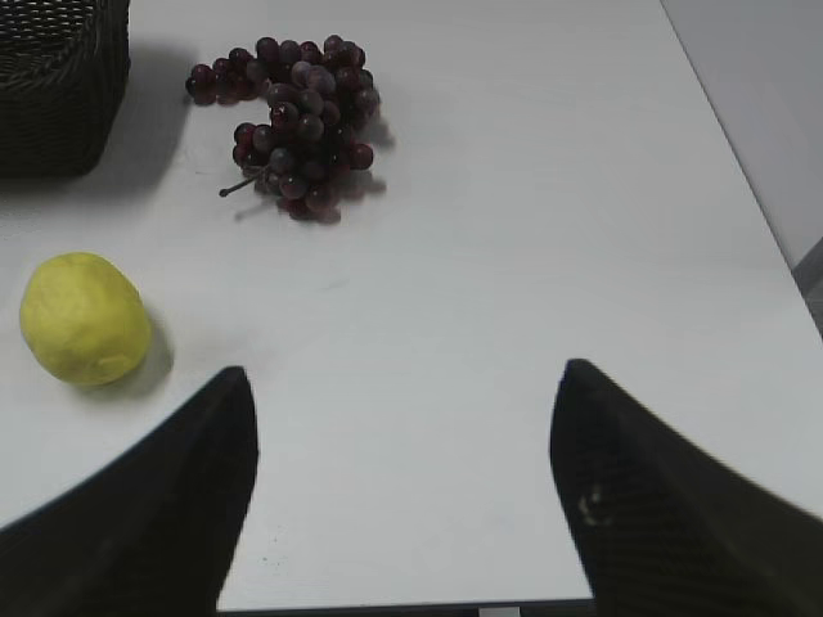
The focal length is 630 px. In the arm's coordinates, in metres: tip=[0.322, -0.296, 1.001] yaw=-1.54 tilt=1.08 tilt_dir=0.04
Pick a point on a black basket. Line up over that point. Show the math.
Black basket: pixel (58, 90)
Going straight down, the gripper lands: below the picture
Gap right in the picture ~ -0.207 m
Gap up in the picture ~ 0.280 m
Picture right, in the arm's axes = (cos(yaw), sin(yaw)) = (cos(-1.54), sin(-1.54)) = (0.031, -1.000)
Picture up, in the arm's axes = (-sin(yaw), cos(yaw)) = (1.000, 0.031)
Move = gap right * picture right + gap up * picture up = -0.207 * (0.031, -1.000) + 0.280 * (1.000, 0.031) = (0.274, 0.216) m
Target = tip + move = (0.322, -0.296) + (0.274, 0.216) = (0.596, -0.080) m
Length of the move = sqrt(0.274**2 + 0.216**2) = 0.349 m
Lined up before moving (within 0.02 m)? 0.349 >= 0.02, so no
